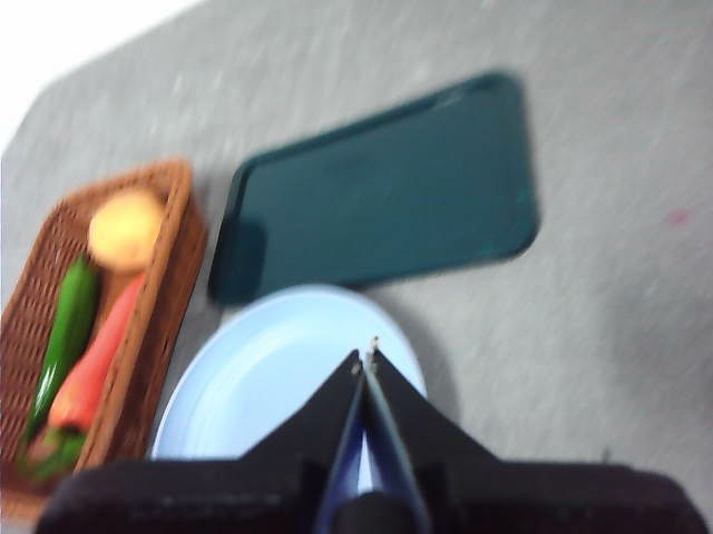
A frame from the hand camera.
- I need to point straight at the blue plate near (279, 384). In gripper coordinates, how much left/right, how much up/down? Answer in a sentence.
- Move the gripper 2.4 inches left and 5.2 inches down.
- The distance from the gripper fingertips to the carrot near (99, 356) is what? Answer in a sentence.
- I estimate 13.1 inches.
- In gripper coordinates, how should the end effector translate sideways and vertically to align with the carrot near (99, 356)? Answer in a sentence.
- In gripper coordinates, pointing the fingers straight at the carrot near (99, 356) calls for a shift of 8.0 inches left and 5.2 inches down.
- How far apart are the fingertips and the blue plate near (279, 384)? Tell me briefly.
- Roughly 9.5 inches.
